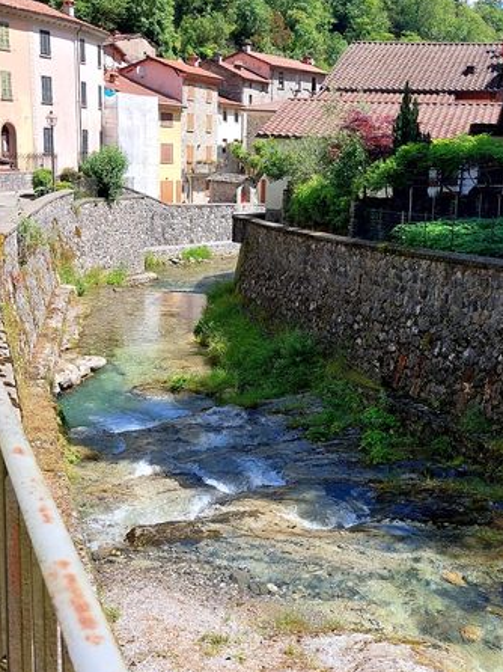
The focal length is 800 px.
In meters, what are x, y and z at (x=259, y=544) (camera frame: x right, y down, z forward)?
(0.11, 2.62, 9.99)

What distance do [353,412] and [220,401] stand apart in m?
3.18

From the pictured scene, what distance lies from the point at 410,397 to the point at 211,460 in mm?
4587

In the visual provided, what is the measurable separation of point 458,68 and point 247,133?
1234 inches

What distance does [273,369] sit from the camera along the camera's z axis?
19.3 meters

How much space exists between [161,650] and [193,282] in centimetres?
3039

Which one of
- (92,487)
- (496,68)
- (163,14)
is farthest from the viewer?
(163,14)

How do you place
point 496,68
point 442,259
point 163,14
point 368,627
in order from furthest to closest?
point 163,14 > point 496,68 > point 442,259 > point 368,627

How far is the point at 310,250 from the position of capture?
2116 cm

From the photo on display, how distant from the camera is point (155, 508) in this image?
11.4 m

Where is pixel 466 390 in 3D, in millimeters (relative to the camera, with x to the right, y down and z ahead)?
(3994, 1022, 14669)

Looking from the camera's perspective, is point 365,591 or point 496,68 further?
point 496,68

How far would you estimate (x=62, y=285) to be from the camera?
90.9 ft

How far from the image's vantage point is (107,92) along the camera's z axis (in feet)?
163

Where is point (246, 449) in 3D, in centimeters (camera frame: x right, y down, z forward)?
(-9, 204, 1430)

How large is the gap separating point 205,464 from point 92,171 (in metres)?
27.0

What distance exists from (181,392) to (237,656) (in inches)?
449

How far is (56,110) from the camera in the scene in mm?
45277

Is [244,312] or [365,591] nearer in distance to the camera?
[365,591]

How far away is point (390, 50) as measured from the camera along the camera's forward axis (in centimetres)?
3874

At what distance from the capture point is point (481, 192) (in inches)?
797

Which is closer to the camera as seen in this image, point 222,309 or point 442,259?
point 442,259

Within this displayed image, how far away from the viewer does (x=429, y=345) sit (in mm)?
15745
